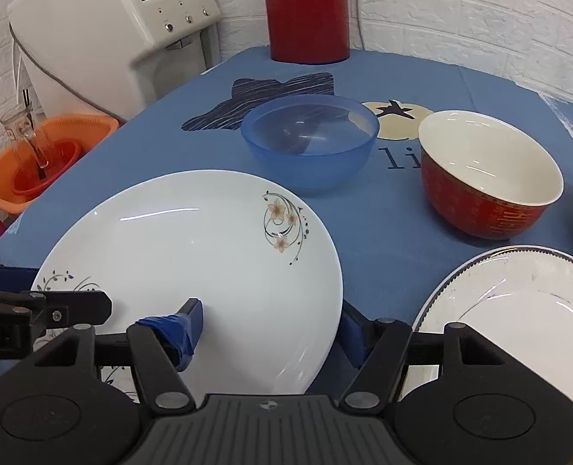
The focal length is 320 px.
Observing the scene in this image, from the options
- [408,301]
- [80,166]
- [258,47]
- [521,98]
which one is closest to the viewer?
[408,301]

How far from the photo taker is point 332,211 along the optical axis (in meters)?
0.226

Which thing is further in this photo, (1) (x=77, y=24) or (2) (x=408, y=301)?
(1) (x=77, y=24)

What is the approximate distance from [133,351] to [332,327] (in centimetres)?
6.6

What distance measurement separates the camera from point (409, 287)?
0.178m

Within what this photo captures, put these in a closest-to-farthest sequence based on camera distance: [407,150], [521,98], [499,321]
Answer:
1. [499,321]
2. [407,150]
3. [521,98]

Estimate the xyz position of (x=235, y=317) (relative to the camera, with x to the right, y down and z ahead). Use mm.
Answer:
(-24, 40, 148)

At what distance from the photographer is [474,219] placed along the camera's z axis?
0.170 metres

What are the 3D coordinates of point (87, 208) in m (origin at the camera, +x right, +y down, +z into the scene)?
(-0.177, -0.021, 0.250)

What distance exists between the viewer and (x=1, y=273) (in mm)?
145

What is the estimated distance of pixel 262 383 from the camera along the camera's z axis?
0.410 ft

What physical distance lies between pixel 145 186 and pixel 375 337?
159mm

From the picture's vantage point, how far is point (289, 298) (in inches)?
5.71

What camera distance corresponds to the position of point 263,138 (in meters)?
0.251

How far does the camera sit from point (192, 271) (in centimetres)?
16.9

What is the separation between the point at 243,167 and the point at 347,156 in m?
0.102

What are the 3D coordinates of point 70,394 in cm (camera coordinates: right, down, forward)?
(-4.4, 3.4, 5.0)

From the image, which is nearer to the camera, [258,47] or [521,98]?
[521,98]

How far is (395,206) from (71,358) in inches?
8.49

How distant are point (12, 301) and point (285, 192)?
141 millimetres

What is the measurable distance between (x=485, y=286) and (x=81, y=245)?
22.9 centimetres

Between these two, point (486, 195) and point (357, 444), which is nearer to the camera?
point (357, 444)

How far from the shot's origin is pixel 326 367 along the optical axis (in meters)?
0.133
